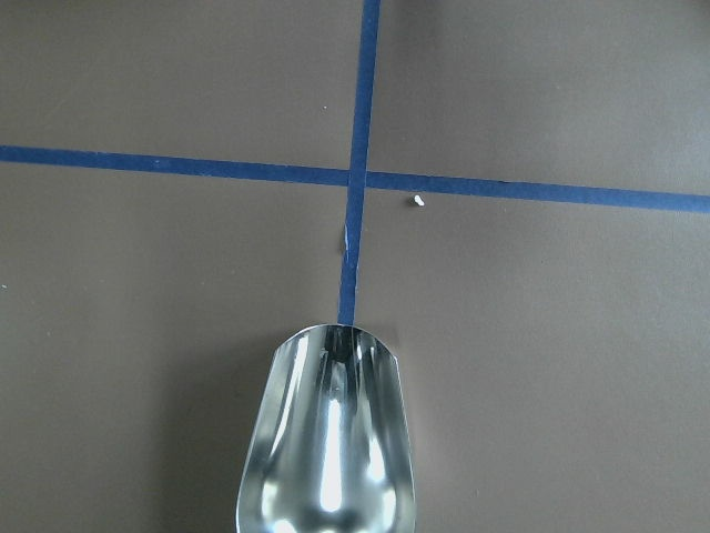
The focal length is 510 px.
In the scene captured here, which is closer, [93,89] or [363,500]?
[363,500]

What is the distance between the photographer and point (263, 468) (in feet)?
0.94

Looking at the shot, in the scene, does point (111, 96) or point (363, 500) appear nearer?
point (363, 500)

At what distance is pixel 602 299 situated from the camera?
30.8 cm

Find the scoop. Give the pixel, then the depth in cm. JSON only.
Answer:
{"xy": [327, 443], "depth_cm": 29.0}

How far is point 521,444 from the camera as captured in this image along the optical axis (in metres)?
0.31

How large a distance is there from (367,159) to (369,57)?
0.06 meters

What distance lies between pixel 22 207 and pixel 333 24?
0.22m

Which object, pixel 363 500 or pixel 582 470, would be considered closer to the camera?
pixel 363 500

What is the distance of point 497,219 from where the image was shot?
309mm

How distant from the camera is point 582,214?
307mm

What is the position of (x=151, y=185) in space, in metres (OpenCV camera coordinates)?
(-0.126, -0.048, 0.315)

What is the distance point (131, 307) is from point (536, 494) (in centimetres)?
27.4

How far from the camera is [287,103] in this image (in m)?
0.31

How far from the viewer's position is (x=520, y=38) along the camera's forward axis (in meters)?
0.31

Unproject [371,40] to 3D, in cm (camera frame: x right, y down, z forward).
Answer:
(0.9, -13.5, 30.9)

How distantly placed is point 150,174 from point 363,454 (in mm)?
210

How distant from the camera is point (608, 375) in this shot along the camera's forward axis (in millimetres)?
309
